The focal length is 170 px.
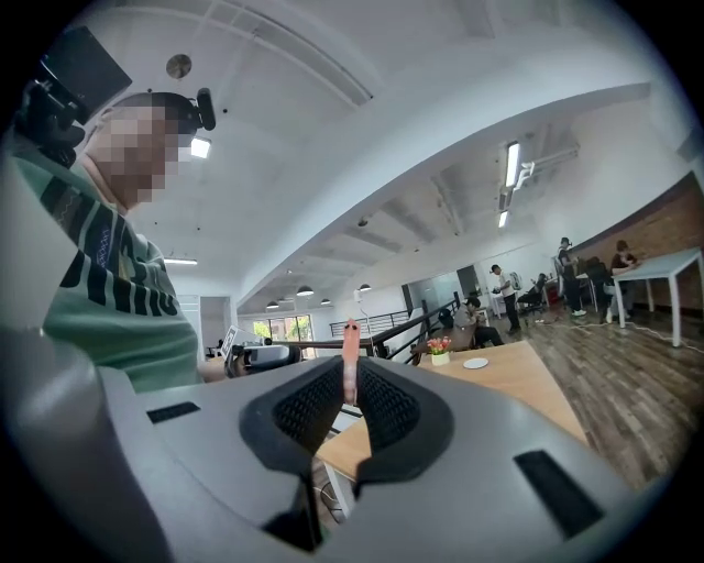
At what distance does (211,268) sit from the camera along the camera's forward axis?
157.19 inches

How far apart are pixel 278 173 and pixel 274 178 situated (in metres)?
0.16

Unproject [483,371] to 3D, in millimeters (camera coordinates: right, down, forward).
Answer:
(743, 533, 728)

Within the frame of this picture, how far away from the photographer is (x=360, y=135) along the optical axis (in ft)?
4.71

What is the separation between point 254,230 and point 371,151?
3289mm

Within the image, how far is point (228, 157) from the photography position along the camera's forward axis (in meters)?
1.86

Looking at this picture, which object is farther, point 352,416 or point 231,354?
point 352,416

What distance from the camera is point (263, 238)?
3074 mm

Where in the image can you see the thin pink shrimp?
[350,350]

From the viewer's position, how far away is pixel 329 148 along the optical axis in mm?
1763

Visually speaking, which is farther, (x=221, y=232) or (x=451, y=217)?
(x=451, y=217)

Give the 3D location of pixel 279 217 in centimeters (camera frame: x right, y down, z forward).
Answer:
(-123.5, -102.8, 258.2)

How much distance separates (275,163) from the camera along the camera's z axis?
2.24 metres

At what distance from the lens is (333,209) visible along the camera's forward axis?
1614mm

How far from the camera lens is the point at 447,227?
529.3 centimetres

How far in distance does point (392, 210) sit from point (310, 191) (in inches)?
105.22

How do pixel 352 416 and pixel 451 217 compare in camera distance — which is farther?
pixel 451 217

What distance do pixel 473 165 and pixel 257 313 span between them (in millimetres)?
8396
